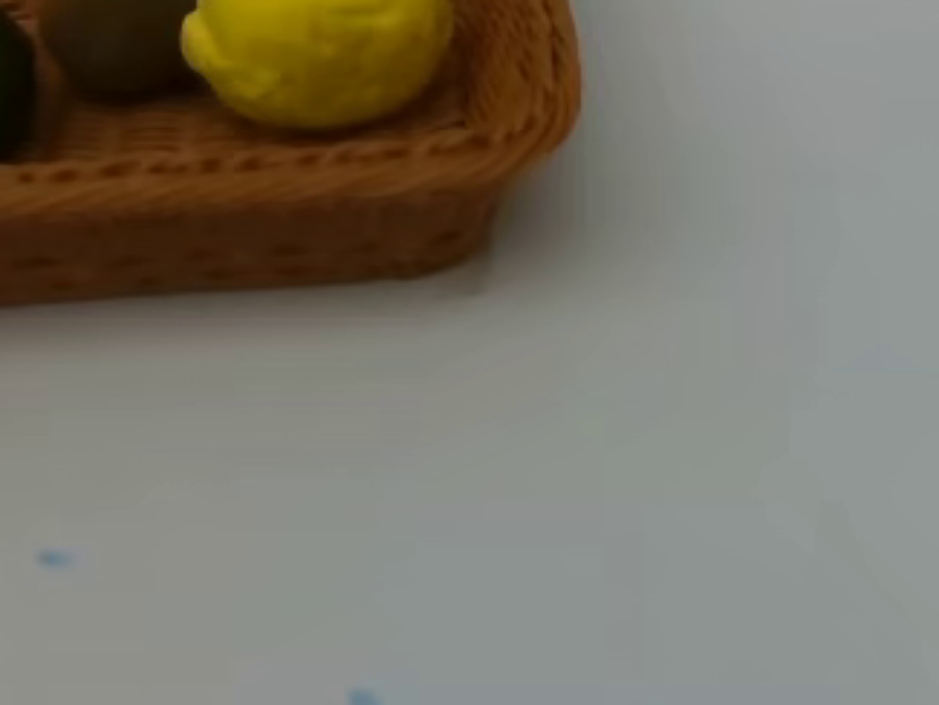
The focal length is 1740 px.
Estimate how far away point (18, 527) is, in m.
0.485
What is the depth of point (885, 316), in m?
0.542
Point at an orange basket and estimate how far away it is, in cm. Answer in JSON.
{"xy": [163, 195], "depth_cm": 47.9}
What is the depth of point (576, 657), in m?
0.455
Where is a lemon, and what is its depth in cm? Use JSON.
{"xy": [319, 27], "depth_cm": 54.0}
